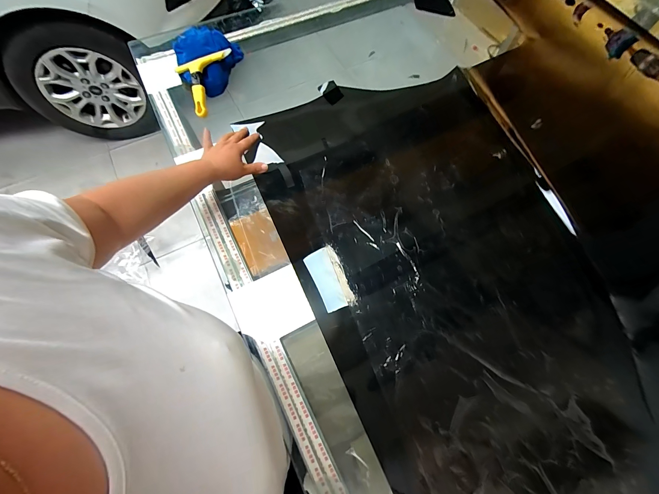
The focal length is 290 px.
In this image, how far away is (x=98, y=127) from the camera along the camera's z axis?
5.238 feet

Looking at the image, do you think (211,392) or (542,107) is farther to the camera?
(542,107)

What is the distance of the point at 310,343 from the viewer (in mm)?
768

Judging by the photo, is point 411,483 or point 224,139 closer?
point 411,483

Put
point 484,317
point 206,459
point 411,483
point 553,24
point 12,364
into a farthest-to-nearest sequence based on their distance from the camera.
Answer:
point 553,24
point 484,317
point 411,483
point 206,459
point 12,364

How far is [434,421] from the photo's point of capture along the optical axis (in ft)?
1.391

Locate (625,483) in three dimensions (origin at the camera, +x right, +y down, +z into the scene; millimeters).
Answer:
(414, 331, 410)

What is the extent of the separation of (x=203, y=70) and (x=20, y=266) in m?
0.588

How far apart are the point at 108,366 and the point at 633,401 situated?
1.173 metres

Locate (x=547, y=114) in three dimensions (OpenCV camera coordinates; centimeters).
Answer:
(121.6, -74.0, 163.3)

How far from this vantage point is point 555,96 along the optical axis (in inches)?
61.88

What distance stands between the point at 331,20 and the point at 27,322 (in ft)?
3.134

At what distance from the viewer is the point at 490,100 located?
2.670 feet

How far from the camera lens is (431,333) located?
1.549 ft

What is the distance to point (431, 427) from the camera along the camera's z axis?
421 millimetres

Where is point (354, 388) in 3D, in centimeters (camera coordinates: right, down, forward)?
(3.9, 21.6, 44.7)

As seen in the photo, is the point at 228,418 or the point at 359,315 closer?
the point at 228,418

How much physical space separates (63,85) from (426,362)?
76.51 inches

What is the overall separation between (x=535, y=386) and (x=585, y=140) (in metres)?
1.823

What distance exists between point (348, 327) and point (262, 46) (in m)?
0.768

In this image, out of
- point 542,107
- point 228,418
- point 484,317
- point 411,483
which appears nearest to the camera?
point 228,418

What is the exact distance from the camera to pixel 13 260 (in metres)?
0.193

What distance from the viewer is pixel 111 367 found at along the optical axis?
0.198 m
